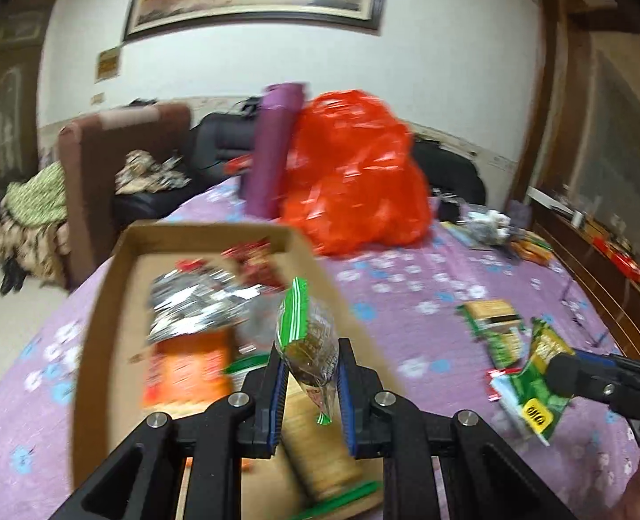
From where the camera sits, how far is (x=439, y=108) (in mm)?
1464

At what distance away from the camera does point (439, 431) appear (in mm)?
62

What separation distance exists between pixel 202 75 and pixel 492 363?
2.072 meters

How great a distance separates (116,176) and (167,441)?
1.419 metres

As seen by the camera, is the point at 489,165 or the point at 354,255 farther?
the point at 489,165

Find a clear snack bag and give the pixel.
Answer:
(309, 353)

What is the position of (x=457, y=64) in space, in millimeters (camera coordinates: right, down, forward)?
(908, -1299, 1274)

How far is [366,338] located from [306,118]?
333 millimetres

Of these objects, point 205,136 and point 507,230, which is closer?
point 507,230

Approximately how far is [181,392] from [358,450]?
0.411ft

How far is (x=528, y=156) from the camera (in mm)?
1287

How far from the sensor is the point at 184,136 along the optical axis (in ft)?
4.919

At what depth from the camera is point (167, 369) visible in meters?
0.147

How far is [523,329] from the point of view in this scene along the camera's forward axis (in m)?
0.289

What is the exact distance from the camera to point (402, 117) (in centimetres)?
153.7

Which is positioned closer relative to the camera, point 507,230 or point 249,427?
point 249,427

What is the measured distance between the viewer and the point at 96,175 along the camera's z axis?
2.865ft

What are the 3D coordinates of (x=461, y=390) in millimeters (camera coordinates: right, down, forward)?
(132, 118, 205)
